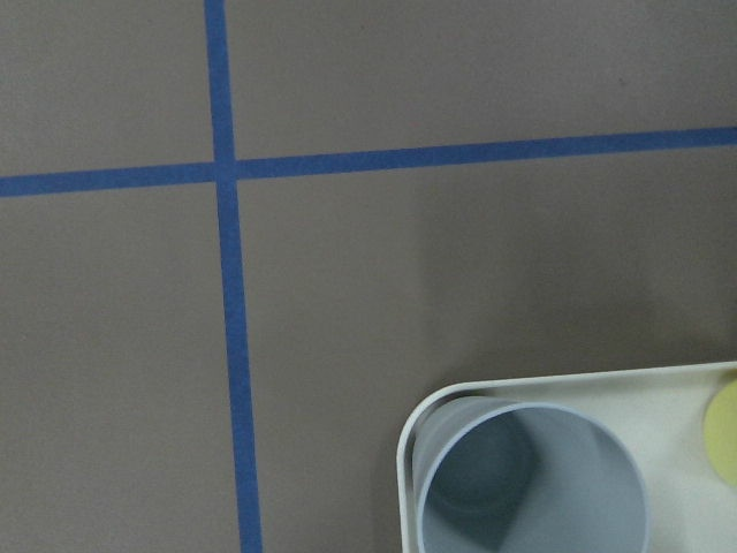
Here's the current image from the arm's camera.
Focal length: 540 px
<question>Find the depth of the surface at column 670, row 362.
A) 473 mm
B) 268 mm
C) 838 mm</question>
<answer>B</answer>
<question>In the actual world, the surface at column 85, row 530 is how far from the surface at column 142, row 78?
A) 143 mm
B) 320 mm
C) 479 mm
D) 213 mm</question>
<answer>D</answer>
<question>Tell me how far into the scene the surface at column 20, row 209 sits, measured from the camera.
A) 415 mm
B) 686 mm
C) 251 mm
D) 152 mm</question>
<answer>C</answer>
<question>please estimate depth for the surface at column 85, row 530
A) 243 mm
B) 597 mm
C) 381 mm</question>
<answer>A</answer>
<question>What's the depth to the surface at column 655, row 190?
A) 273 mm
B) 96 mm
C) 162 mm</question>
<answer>A</answer>
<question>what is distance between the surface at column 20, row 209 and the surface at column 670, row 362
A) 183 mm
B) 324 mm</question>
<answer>B</answer>
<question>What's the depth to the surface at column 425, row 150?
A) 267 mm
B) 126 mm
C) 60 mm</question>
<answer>A</answer>
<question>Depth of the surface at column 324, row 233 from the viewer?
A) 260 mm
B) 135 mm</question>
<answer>A</answer>
